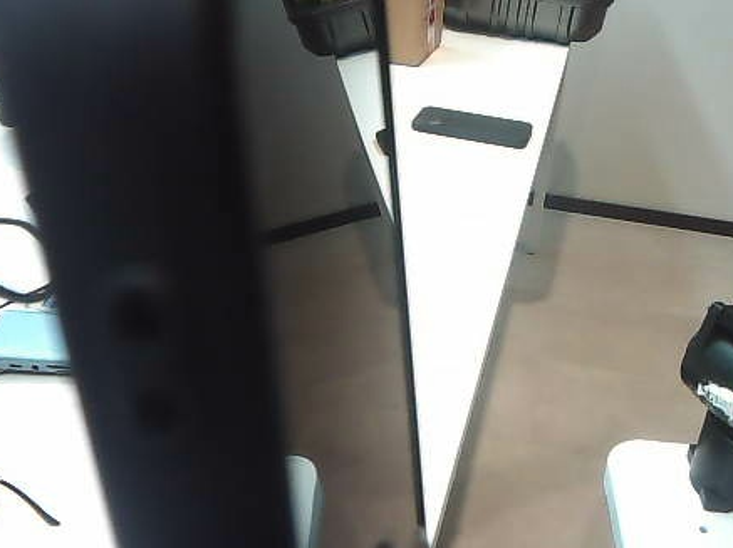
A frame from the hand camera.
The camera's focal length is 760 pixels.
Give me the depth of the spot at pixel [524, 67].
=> Approx. 133.1 centimetres
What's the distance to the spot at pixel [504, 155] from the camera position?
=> Approx. 100.6 centimetres
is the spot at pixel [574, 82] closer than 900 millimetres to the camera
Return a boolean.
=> False
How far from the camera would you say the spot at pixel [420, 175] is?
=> Approx. 94.0 centimetres
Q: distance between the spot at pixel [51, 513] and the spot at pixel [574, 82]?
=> Approx. 191.5 centimetres
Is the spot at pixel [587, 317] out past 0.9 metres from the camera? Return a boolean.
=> True
